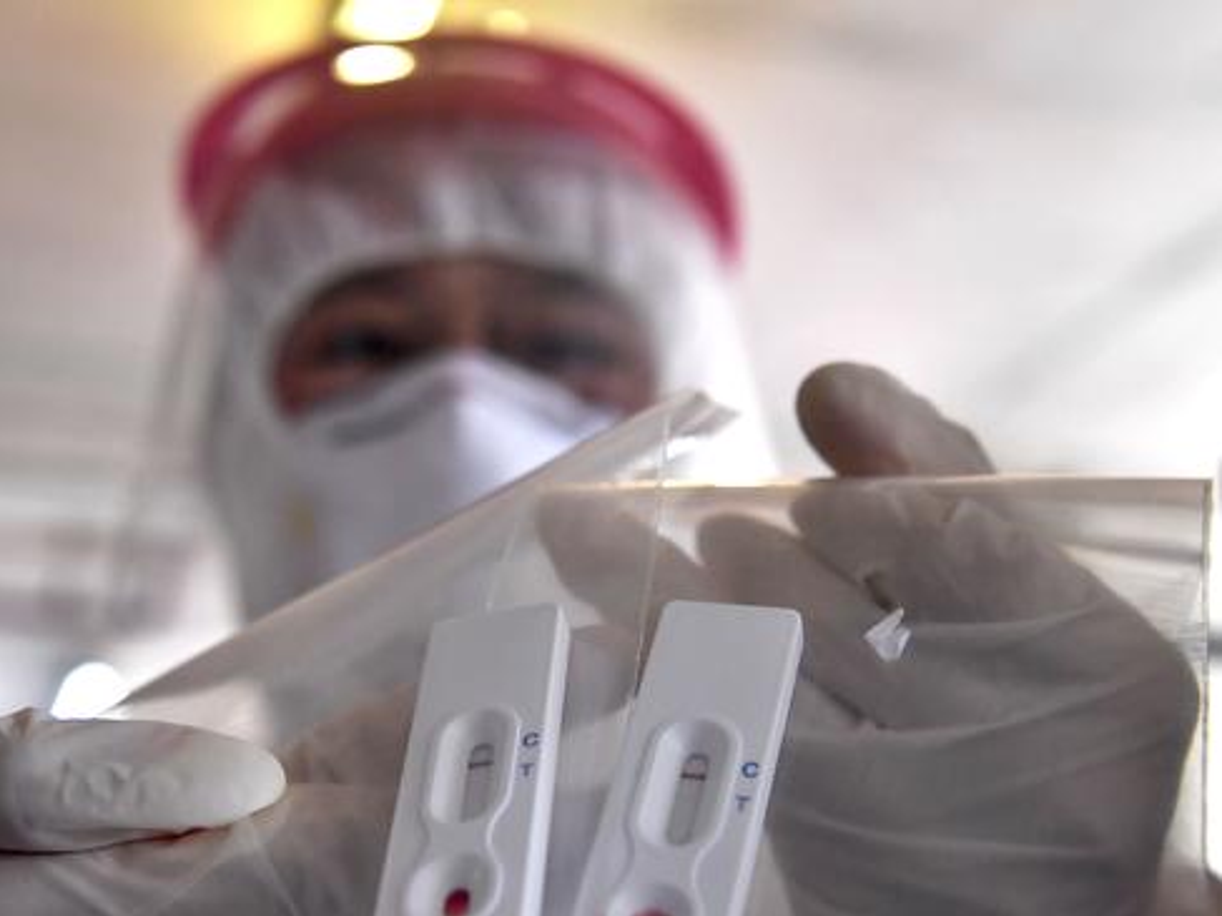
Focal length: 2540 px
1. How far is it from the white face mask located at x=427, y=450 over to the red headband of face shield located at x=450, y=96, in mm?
167 mm.
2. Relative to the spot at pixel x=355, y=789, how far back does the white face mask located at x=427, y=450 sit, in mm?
322 mm.
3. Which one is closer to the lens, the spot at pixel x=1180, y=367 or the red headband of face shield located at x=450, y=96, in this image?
The red headband of face shield located at x=450, y=96.
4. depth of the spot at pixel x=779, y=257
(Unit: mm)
1253 mm.
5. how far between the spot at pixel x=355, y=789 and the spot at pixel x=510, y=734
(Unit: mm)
47 mm.
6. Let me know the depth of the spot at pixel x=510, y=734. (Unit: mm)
646 mm.
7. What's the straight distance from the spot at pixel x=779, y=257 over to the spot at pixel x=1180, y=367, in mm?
225 mm.
